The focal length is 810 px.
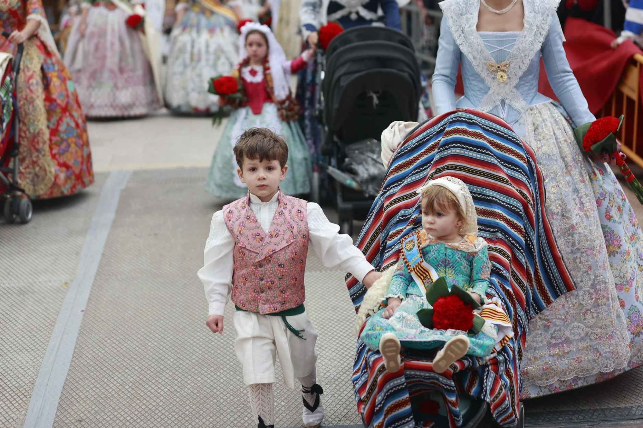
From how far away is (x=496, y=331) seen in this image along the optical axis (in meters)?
2.63

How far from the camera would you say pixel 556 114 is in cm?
375

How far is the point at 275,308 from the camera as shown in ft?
10.2

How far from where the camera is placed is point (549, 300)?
3313 millimetres

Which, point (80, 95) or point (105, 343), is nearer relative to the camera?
point (105, 343)

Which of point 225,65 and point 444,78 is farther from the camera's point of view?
point 225,65

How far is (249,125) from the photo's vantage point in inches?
254

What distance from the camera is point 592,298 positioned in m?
3.52

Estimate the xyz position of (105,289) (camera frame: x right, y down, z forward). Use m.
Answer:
(-1.36, 0.48, 5.11)

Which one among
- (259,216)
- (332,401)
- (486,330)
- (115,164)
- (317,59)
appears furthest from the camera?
(115,164)

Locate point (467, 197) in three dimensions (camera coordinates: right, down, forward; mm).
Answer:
(513, -59, 2828)

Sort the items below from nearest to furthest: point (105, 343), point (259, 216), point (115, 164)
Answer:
point (259, 216), point (105, 343), point (115, 164)

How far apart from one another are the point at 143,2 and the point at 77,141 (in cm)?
401

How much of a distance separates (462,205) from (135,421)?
182cm

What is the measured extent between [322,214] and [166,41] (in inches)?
414

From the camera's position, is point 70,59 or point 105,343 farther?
point 70,59

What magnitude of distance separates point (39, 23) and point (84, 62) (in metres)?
3.48

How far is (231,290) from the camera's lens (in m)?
3.23

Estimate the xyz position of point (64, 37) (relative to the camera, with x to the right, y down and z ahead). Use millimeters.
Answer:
(-3381, -2326, 10643)

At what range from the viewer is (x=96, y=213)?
21.5 feet

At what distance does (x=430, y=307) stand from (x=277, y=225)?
760mm

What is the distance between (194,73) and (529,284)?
287 inches

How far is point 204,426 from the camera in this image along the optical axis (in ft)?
11.7
